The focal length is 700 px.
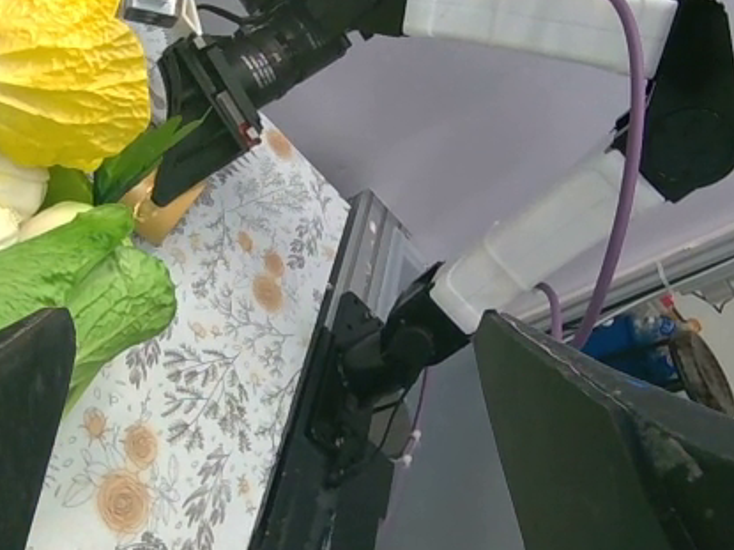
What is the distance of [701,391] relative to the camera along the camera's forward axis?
2.41 m

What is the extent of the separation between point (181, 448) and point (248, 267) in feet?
0.67

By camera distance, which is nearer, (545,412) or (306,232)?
(545,412)

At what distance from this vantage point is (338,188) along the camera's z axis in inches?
35.92

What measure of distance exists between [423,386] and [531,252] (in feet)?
0.92

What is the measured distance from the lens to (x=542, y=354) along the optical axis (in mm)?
122

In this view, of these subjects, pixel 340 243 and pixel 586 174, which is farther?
pixel 340 243

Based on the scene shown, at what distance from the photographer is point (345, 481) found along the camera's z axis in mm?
632

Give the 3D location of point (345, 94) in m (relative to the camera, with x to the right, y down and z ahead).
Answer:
(-0.026, -0.214, 0.817)

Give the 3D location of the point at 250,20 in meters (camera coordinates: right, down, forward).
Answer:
(-0.094, -0.206, 0.546)

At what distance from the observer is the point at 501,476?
87.0cm

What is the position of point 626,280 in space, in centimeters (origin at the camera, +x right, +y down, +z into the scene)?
(32.0, 0.5, 90.5)

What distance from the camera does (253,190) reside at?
717 mm

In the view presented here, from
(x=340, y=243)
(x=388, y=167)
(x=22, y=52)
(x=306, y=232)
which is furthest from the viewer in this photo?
(x=388, y=167)

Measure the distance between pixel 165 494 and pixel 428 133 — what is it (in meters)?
0.54

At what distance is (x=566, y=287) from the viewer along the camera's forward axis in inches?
36.07

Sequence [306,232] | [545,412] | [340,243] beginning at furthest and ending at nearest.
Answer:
[340,243], [306,232], [545,412]

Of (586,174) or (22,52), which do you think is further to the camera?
(586,174)

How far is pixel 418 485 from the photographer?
72.7cm

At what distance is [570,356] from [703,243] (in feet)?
2.74

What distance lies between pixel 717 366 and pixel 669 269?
194.7cm

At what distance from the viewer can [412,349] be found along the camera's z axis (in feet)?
2.06

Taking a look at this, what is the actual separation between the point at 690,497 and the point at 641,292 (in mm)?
878
